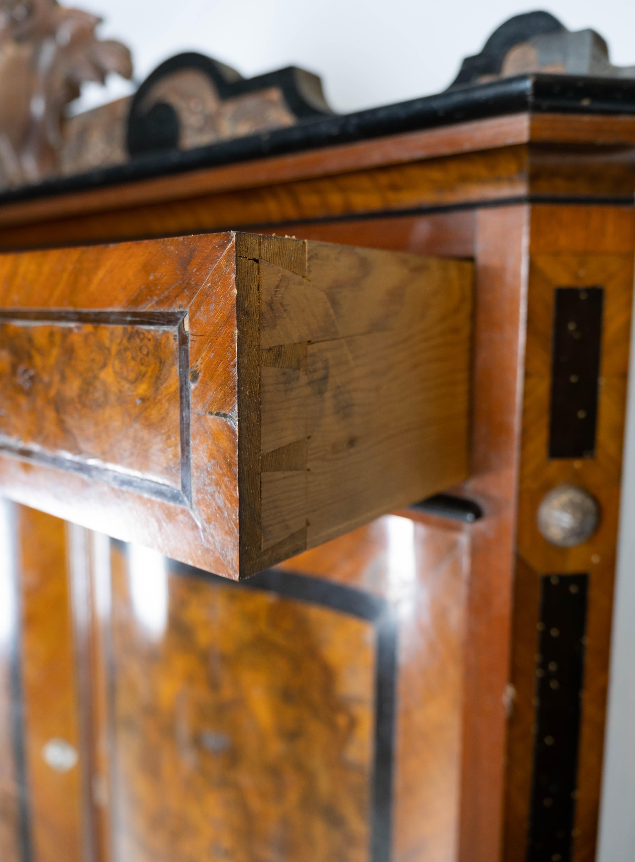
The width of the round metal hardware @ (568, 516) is 3.3 centimeters.
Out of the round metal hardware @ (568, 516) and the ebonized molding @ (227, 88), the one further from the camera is the ebonized molding.
